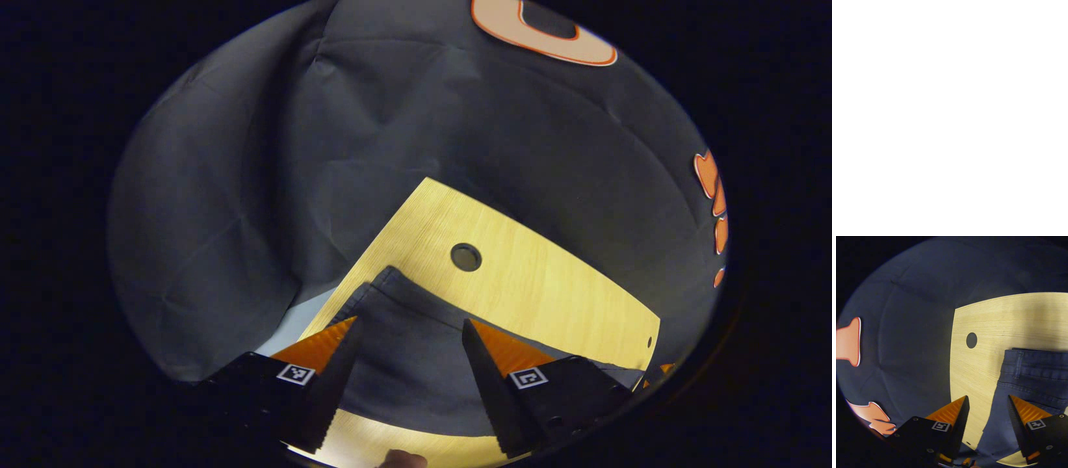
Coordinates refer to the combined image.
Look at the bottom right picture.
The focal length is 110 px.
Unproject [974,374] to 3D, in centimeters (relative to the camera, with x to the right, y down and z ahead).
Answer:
(7.0, 8.4, 32.2)

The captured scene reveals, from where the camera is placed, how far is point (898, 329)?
0.31m

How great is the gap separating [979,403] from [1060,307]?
39.2cm

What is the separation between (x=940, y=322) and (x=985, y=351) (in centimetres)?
23.5

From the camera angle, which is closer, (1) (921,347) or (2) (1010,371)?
(2) (1010,371)

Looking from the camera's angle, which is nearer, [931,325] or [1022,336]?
[1022,336]

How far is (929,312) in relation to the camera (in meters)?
0.36

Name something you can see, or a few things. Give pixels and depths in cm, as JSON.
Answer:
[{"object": "thick waistband", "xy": [1045, 360], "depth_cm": 12.8}, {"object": "wooden table", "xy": [1035, 319], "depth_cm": 15.1}, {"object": "dark jeans", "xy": [1035, 377], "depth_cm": 14.1}]

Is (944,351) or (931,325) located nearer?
(931,325)

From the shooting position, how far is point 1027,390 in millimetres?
153

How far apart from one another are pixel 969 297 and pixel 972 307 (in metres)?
0.16

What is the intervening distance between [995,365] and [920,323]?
299mm

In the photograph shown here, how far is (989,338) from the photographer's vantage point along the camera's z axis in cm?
26.5

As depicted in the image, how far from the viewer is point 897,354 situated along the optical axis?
1.079ft

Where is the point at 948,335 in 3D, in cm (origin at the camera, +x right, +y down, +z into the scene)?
(-1.8, -7.8, 44.1)

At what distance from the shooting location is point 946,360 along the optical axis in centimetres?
45.6

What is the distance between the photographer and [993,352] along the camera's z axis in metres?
0.25

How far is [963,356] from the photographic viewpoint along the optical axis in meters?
0.37
